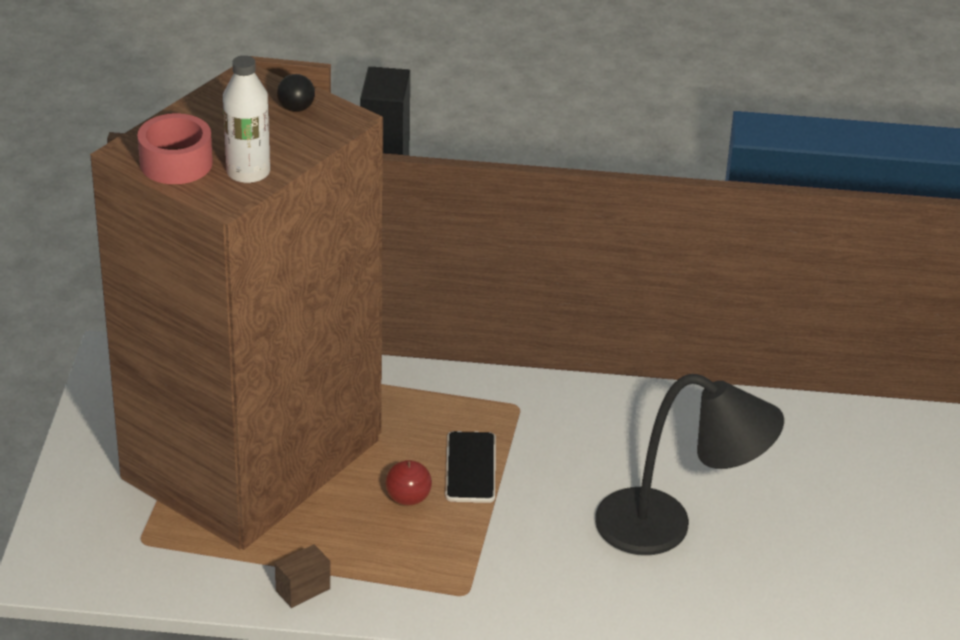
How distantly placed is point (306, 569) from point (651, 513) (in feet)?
1.755

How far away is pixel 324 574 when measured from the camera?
3331 mm

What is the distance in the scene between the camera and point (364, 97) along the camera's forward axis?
503.2 cm

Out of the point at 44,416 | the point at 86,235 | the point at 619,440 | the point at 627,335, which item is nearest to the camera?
the point at 619,440

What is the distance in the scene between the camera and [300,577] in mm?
3300

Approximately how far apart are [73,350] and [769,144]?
1514 mm

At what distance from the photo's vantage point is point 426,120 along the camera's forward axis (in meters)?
5.559

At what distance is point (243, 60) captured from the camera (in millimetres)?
3034

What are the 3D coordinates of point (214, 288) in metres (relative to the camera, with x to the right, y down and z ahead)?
(-0.357, -0.042, 3.126)

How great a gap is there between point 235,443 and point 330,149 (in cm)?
44.4

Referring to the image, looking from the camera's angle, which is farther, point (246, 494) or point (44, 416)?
point (44, 416)

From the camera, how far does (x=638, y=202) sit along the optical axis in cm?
386.5

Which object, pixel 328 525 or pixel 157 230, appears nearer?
pixel 157 230

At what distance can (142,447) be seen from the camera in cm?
344.2

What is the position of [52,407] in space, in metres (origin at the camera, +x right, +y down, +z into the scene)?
(-0.867, 0.177, 4.714)

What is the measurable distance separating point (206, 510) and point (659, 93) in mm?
2552

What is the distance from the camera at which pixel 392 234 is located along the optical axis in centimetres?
395.7
